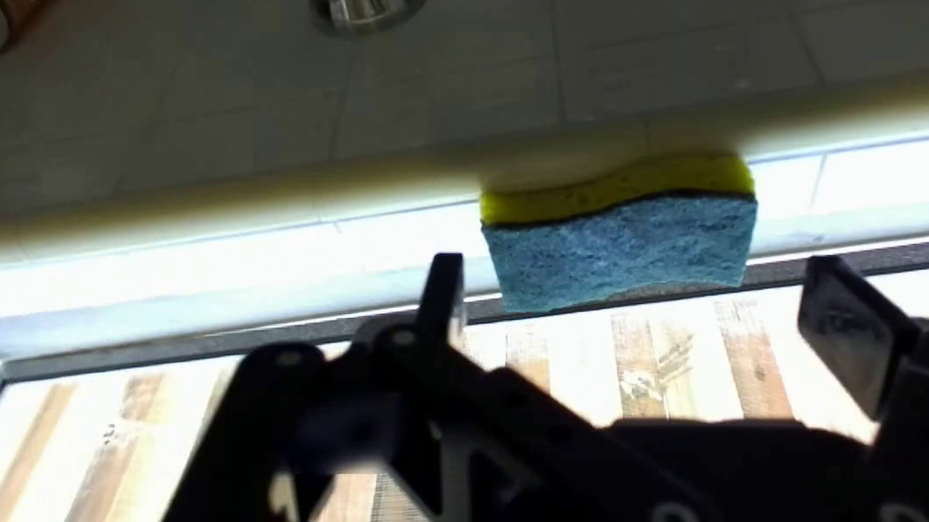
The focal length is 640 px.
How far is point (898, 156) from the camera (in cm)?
27.1
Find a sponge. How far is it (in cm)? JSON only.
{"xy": [623, 232], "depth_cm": 27.5}
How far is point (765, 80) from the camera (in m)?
0.273
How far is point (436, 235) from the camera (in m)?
0.306
